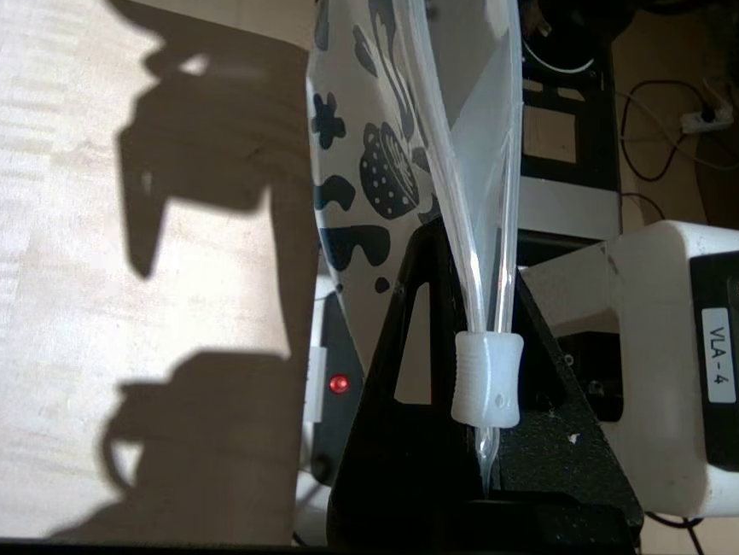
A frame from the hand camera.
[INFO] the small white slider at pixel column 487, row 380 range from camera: 69 mm
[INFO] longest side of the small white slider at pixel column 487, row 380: 12 mm
